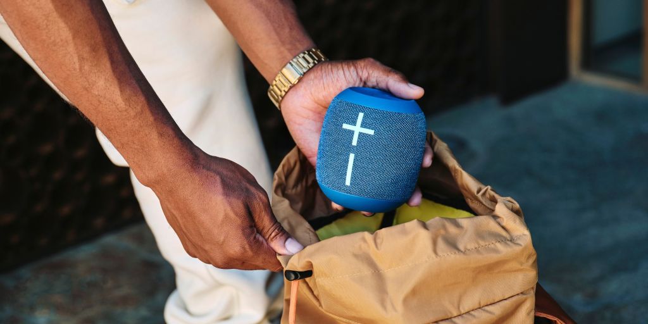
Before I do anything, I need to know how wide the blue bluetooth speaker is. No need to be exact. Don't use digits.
one hundred millimetres
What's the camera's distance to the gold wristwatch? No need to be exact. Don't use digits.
one thousand six millimetres
